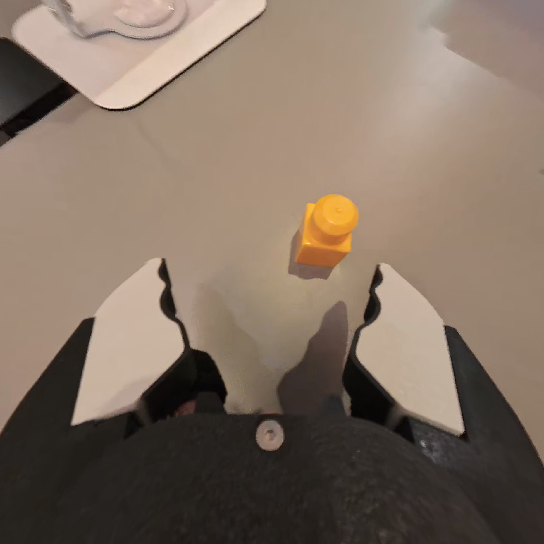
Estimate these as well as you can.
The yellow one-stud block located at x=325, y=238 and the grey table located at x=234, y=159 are 125 millimeters apart.
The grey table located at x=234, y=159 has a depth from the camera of 212 millimeters.
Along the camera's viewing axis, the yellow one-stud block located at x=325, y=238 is 144 millimeters out.
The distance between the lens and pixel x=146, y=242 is 188 millimeters.
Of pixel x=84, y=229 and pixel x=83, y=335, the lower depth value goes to pixel x=83, y=335.
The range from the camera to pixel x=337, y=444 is 48 millimeters.
